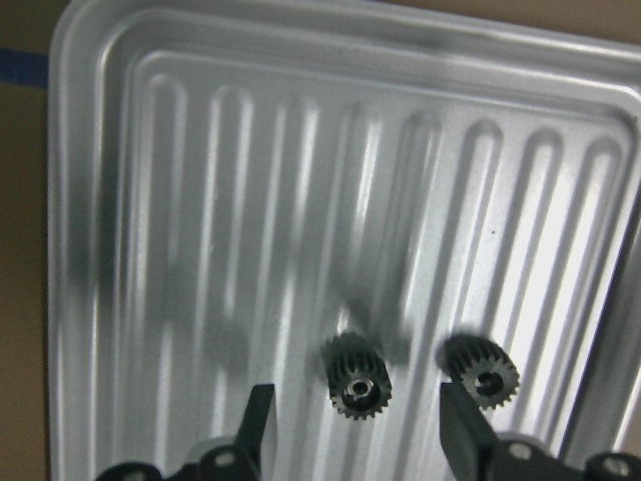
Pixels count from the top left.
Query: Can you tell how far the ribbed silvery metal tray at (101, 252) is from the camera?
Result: Around 15.4 centimeters.
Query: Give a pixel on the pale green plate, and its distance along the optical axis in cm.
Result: I'd need a view that shows the pale green plate, and this one doesn't.
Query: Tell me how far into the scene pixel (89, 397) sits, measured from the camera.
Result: It's roughly 16.6 centimeters from the lens.
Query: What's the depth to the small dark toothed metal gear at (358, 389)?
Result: About 16.4 centimeters from the camera.
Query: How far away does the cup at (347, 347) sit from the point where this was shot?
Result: I can't find the cup in this picture.
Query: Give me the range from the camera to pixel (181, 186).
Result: Depth: 15.1 centimeters.
